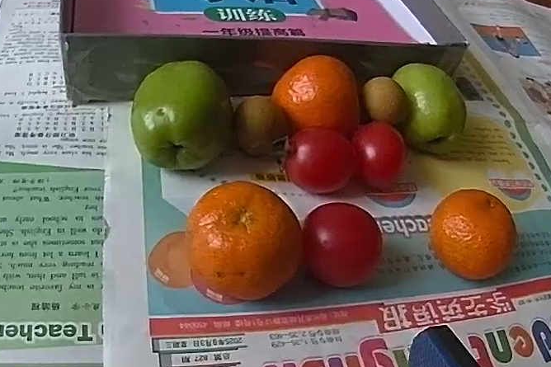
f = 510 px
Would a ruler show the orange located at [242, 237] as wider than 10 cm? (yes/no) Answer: No.
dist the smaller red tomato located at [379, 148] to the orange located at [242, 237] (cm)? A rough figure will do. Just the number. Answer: 9
